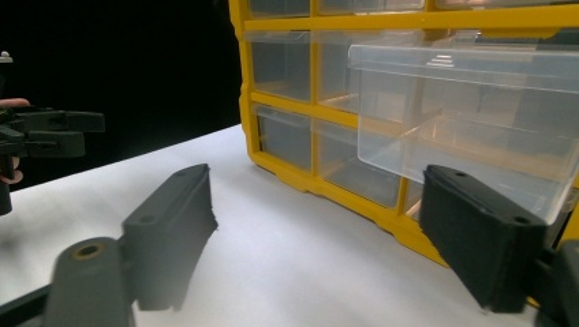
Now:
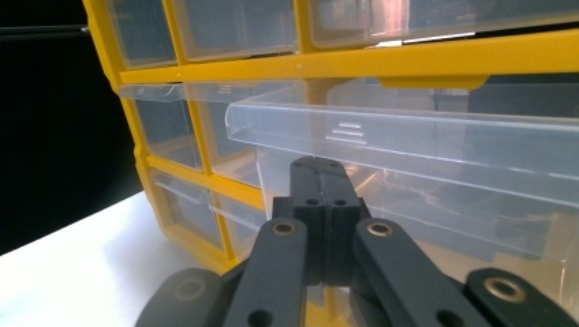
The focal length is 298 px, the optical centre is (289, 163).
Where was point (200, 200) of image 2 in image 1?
[301, 125]
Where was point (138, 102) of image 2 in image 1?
[254, 47]
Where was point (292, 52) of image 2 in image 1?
[415, 11]
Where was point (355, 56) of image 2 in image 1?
[468, 14]
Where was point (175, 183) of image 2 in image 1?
[277, 113]
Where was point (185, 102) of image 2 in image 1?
[308, 45]
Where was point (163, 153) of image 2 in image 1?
[269, 89]
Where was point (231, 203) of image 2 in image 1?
[332, 126]
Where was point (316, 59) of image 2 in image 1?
[437, 15]
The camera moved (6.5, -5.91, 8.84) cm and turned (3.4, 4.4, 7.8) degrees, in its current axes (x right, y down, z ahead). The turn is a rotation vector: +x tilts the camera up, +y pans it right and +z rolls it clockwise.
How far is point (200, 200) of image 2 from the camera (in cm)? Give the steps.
Match in image 1: (301, 125)
Lens distortion: small
With the camera's turn undone = (301, 125) rotated by (-3.4, -4.4, -7.8) degrees = (274, 143)
Parallax in x = 274 - 200 = 74 px
Pixels from centre = 274 - 289 = -15 px
Depth = (focal length × move right - pixels from centre × move ahead) / parallax = (298 × 6.5 - (-15) × 8.84) / 74 = (1937 - (-132.6)) / 74 = 2069.6 / 74 = 28.0 cm
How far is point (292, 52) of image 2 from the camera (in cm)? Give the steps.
Match in image 1: (415, 11)
Lens distortion: small
With the camera's turn undone = (415, 11) rotated by (-3.4, -4.4, -7.8) degrees = (367, 23)
Parallax in x = 367 - 292 = 75 px
Pixels from centre = 367 - 289 = 78 px
Depth = (focal length × move right - pixels from centre × move ahead) / parallax = (298 × 6.5 - 78 × 8.84) / 75 = (1937 - 689.52) / 75 = 1247.48 / 75 = 16.6 cm
